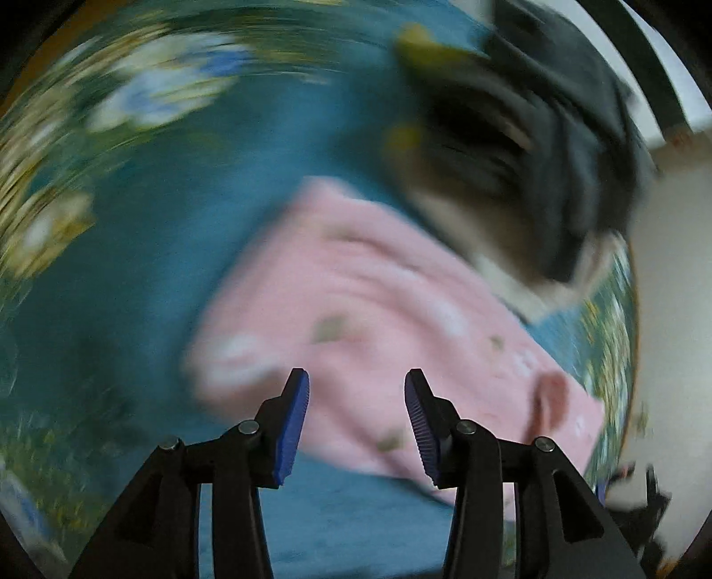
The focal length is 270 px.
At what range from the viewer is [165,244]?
0.181 meters

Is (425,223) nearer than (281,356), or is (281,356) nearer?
(281,356)

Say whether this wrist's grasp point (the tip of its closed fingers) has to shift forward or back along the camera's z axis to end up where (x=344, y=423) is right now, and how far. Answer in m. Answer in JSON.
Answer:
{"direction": "forward", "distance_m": 0.062}

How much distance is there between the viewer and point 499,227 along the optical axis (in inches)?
10.08

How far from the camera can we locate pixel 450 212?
25.2 cm

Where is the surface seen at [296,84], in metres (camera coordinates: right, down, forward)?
(-0.069, -0.258, 0.238)

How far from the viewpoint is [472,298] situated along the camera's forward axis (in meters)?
0.261

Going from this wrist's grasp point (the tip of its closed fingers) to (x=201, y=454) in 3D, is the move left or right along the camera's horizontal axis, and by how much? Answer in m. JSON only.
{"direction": "left", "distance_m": 0.048}

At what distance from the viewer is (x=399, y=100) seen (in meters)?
0.293

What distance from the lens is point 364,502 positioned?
204mm

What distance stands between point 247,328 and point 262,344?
16 mm

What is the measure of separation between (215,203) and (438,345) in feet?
0.760

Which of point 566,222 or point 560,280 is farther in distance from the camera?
point 560,280

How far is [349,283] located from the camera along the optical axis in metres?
0.219

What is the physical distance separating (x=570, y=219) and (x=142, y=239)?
1.258 ft

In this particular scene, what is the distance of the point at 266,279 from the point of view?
0.653ft

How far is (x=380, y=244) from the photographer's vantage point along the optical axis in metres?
0.232

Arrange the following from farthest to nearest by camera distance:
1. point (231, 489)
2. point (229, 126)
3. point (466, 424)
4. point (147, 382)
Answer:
point (229, 126) > point (147, 382) > point (466, 424) > point (231, 489)

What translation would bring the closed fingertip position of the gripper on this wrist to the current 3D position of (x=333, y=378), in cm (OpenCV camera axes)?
(-1.6, 1.8, 6.4)

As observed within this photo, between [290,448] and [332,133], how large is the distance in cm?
28.1

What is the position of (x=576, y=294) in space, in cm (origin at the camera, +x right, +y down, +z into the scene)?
(31.8, -1.6, 29.7)

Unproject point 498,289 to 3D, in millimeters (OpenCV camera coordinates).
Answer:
(161, -18, 276)

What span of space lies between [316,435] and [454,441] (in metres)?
0.141

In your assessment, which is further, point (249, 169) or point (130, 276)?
point (249, 169)

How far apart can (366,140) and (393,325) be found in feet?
0.658

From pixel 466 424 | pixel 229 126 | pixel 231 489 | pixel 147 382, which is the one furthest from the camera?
pixel 229 126

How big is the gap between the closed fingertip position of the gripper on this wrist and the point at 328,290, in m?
0.096
